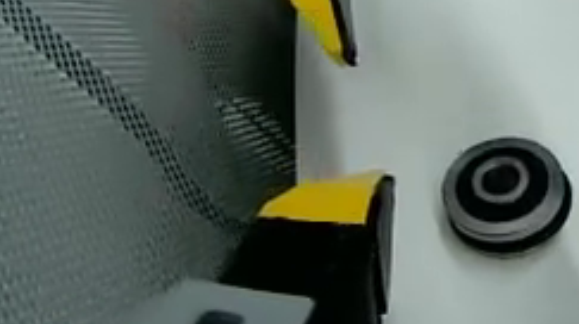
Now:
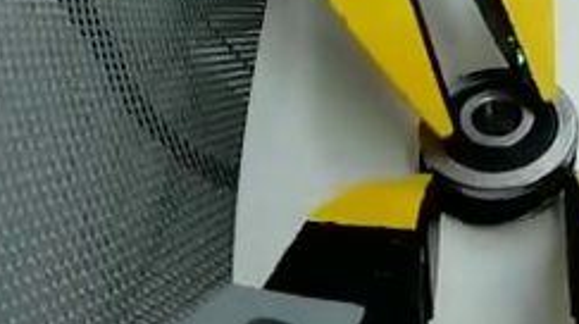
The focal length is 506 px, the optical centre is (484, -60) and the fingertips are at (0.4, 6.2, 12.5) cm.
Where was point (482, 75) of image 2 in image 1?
[485, 146]
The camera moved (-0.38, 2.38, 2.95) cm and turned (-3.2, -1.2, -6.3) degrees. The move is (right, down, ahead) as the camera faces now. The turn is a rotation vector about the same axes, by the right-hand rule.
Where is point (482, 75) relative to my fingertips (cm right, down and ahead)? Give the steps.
Same point in image 1: (485, 146)
Lens distortion: too large to triangulate
Depth ≈ 14.0 cm
Right of the camera = (x - centre x) * depth / focal length = (482 - 484) * 14.0 / 506 = -0.1 cm
Down from the camera = (y - centre y) * depth / focal length = (75 - (-60)) * 14.0 / 506 = 3.7 cm
From the fingertips = (right, down, depth) - fingertips = (-0.1, 3.7, 14.0) - (0.4, 6.2, 12.5) = (-0.5, -2.5, 1.5) cm
Is that point where the fingertips would close? no
